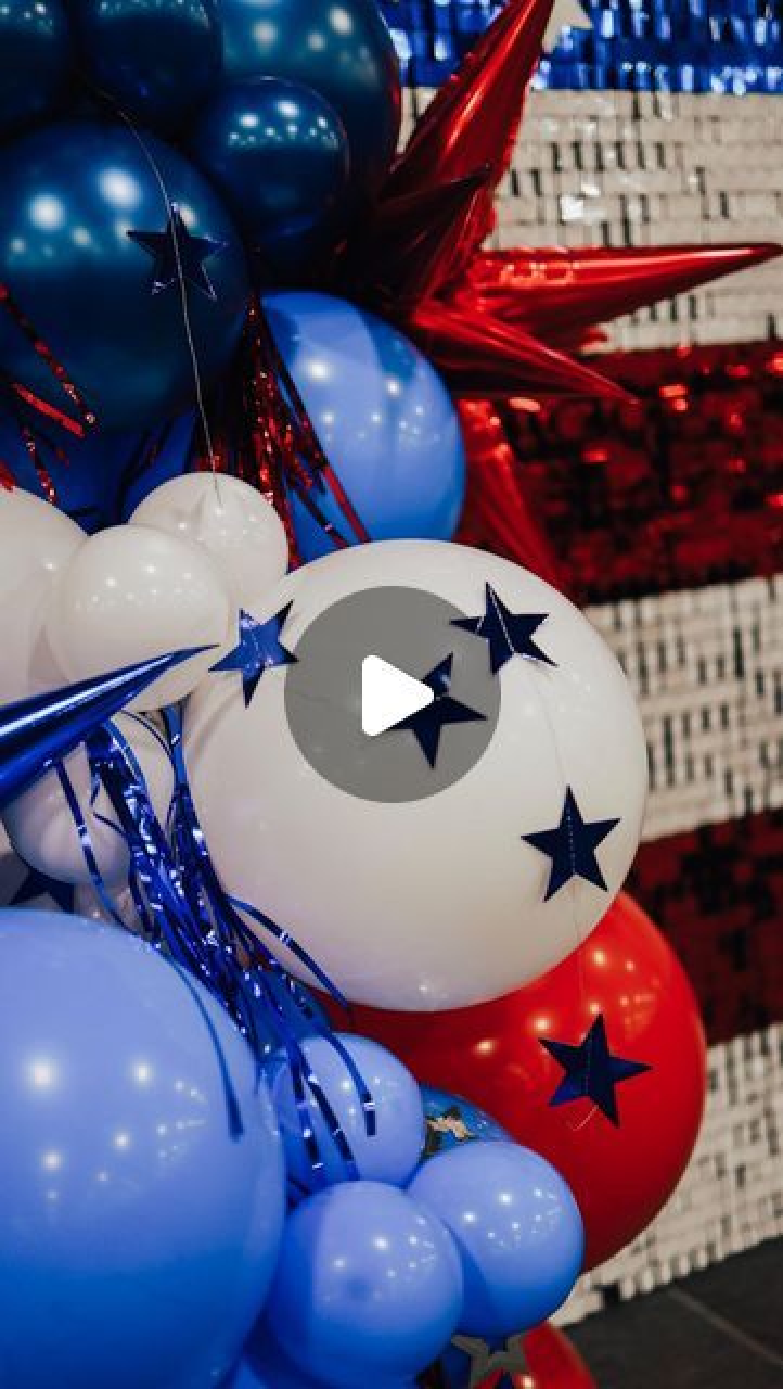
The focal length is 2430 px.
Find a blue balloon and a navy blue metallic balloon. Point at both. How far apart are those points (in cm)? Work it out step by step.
Blue balloon: pixel (371, 422), depth ~ 158.9 cm
Navy blue metallic balloon: pixel (278, 170), depth ~ 151.3 cm
Difference in the image plane ~ 15.9 cm
Depth difference = 158.9 - 151.3 = 7.6 cm
Total distance = sqrt(difference in the image plane**2 + depth difference**2) = sqrt(15.9**2 + 7.6**2) = 17.6 cm
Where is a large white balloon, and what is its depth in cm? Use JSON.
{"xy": [443, 845], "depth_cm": 143.0}
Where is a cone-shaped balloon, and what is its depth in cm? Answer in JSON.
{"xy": [499, 357], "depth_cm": 166.1}
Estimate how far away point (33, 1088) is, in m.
1.240
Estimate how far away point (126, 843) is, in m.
1.394
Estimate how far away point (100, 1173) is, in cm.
123.8
